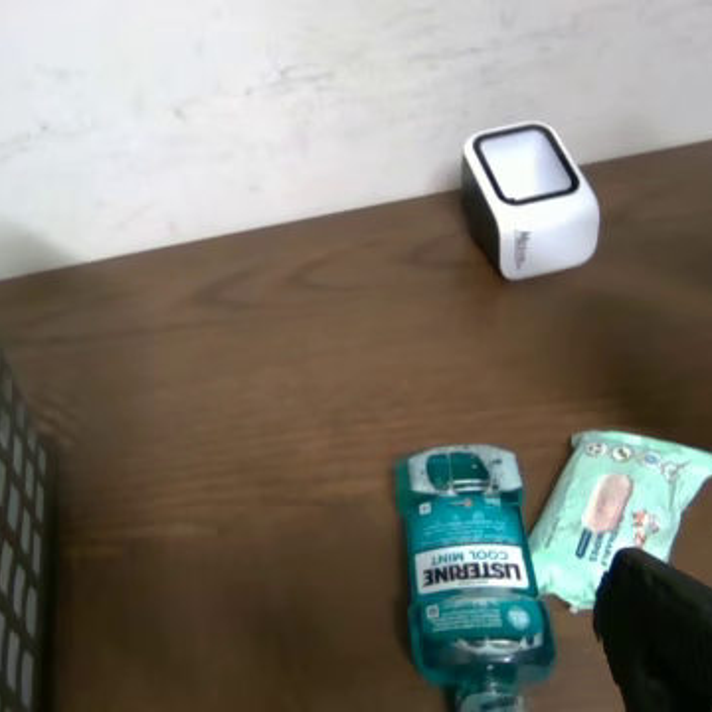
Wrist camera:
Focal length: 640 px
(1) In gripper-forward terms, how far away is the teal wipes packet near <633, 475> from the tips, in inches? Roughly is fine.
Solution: 9in
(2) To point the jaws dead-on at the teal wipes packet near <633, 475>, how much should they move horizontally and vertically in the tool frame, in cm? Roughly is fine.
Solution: right by 20cm and down by 15cm
